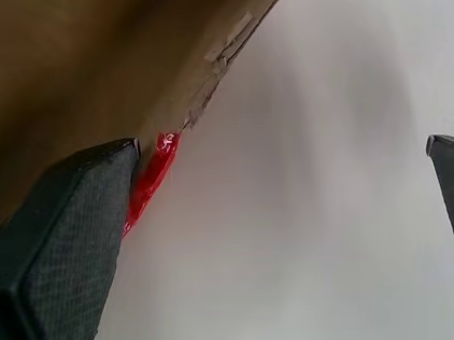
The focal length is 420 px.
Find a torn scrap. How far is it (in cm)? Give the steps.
Pixel: (154, 172)
Edge pixels: (124, 230), (174, 132)
Size in pixels = sqrt((174 - 124)**2 + (230 - 132)**2) = 110 px
Actual size ~ 2.5 cm
Distance = focal length * actual size / size in pixels = 420 * 2.5 / 110 = 9.5 cm
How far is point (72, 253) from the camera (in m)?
0.067
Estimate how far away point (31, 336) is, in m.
0.057
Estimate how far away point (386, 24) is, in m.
0.141
